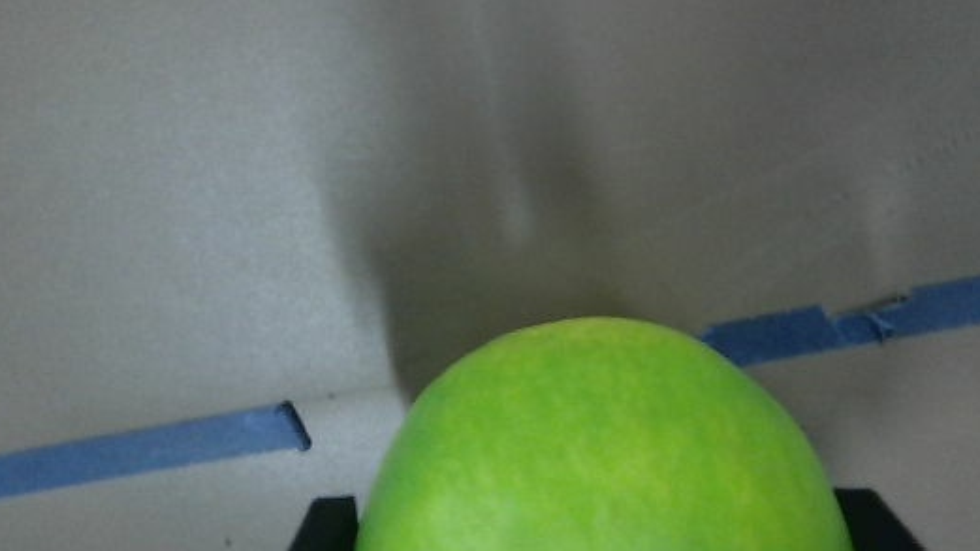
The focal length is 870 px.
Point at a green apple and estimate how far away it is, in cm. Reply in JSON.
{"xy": [593, 489], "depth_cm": 11.7}
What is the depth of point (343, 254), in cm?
15.4
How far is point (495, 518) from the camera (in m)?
0.118
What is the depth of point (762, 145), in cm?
14.6
